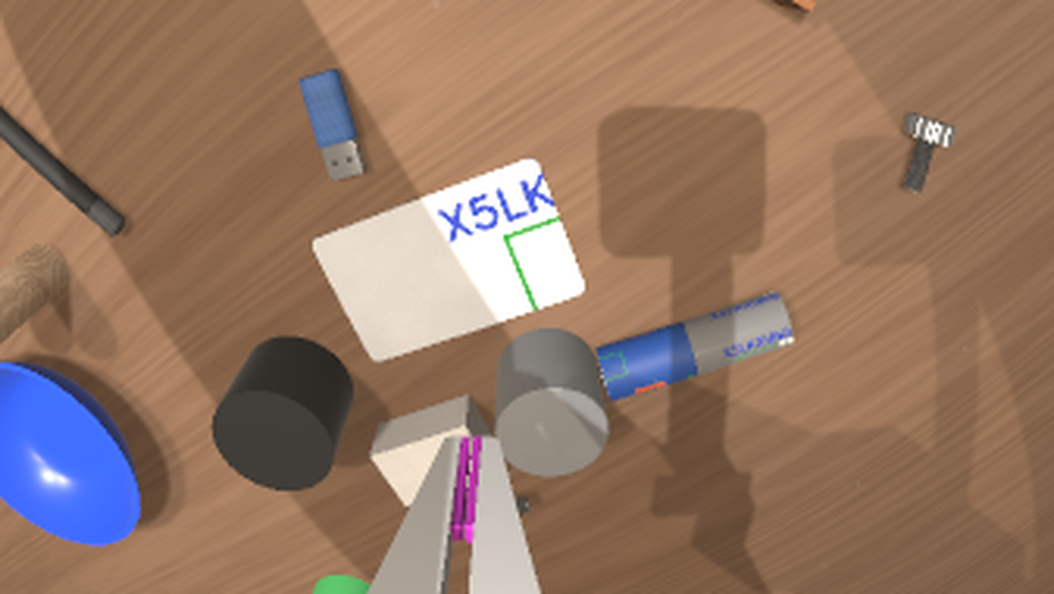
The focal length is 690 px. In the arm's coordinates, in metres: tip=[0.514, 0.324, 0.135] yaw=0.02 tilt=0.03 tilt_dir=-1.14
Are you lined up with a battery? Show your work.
Battery: at (695, 345)
Spot straight below the gripper: (486, 262)
Offset right in the image ≈ 0.074 m
Offset up in the image ≈ -0.023 m
Image right, in the arm's axes = (cos(yaw), sin(yaw)) = (cos(0.02), sin(0.02)) = (1.000, 0.020)
Image up, in the arm's axes = (-sin(yaw), cos(yaw)) = (-0.020, 1.000)
Move = offset right × image right + offset up × image up = 0.074 × (1.000, 0.020) + (-0.023) × (-0.020, 1.000) = (0.074, -0.022) m
Target = tip + move = (0.514, 0.324) + (0.074, -0.022) = (0.588, 0.302) m
Length of the move = √(0.074² + (-0.022)²) = 0.077 m
Lined up (within 0.02 m)? 0.077 ≥ 0.02, so no
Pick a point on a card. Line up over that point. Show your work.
Card: at (451, 261)
Spot straight below the gripper: (486, 262)
Offset right in the image ≈ -0.012 m
Offset up in the image ≈ 0.000 m
Image right, in the arm's axes = (cos(yaw), sin(yaw)) = (cos(0.02), sin(0.02)) = (1.000, 0.020)
Image up, in the arm's axes = (-sin(yaw), cos(yaw)) = (-0.020, 1.000)
Move = offset right × image right + offset up × image up = -0.012 × (1.000, 0.020) + 0.000 × (-0.020, 1.000) = (-0.012, 0.000) m
Target = tip + move = (0.514, 0.324) + (-0.012, 0.000) = (0.502, 0.324) m
Length of the move = √((-0.012)² + 0.000²) = 0.012 m
Lined up already (within 0.02 m)? 0.012 < 0.02, so yes
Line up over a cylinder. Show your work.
Cylinder: at (548, 404)
Spot straight below the gripper: (486, 262)
Offset right in the image ≈ 0.020 m
Offset up in the image ≈ -0.032 m
Image right, in the arm's axes = (cos(yaw), sin(yaw)) = (cos(0.02), sin(0.02)) = (1.000, 0.020)
Image up, in the arm's axes = (-sin(yaw), cos(yaw)) = (-0.020, 1.000)
Move = offset right × image right + offset up × image up = 0.020 × (1.000, 0.020) + (-0.032) × (-0.020, 1.000) = (0.021, -0.032) m
Target = tip + move = (0.514, 0.324) + (0.021, -0.032) = (0.535, 0.292) m
Length of the move = √(0.021² + (-0.032)²) = 0.038 m
Lined up already (within 0.02 m)? 0.038 ≥ 0.02, so no
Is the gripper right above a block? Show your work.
Block: at (420, 439)
Spot straight below the gripper: (486, 262)
Offset right in the image ≈ -0.025 m
Offset up in the image ≈ -0.064 m
Image right, in the arm's axes = (cos(yaw), sin(yaw)) = (cos(0.02), sin(0.02)) = (1.000, 0.020)
Image up, in the arm's axes = (-sin(yaw), cos(yaw)) = (-0.020, 1.000)
Move = offset right × image right + offset up × image up = -0.025 × (1.000, 0.020) + (-0.064) × (-0.020, 1.000) = (-0.024, -0.065) m
Target = tip + move = (0.514, 0.324) + (-0.024, -0.065) = (0.490, 0.259) m
Length of the move = √((-0.024)² + (-0.065)²) = 0.069 m
Lined up (within 0.02 m)? 0.069 ≥ 0.02, so no
